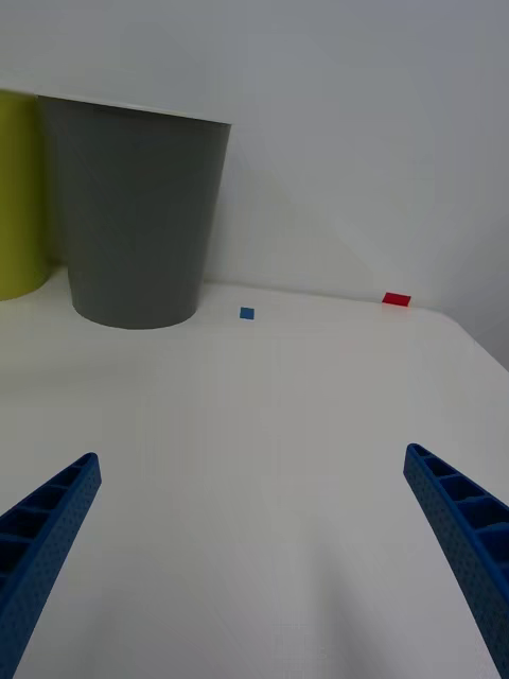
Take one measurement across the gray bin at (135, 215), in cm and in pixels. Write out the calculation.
Physical span: about 23.1 cm
Edge pixels: (103, 324), (135, 110)
Span in pixels = sqrt((135 - 103)^2 + (324 - 110)^2) = 216 px
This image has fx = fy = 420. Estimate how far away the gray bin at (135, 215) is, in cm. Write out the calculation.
Depth = focal length * physical span / span in pixels = 420 * 23.1 / 216 = 44.9 cm
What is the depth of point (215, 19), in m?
0.499
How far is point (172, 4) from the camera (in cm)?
49.2
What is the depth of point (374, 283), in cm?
68.2
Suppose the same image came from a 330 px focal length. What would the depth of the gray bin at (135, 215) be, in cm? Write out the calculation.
Depth = focal length * physical span / span in pixels = 330 * 23.1 / 216 = 35.3 cm
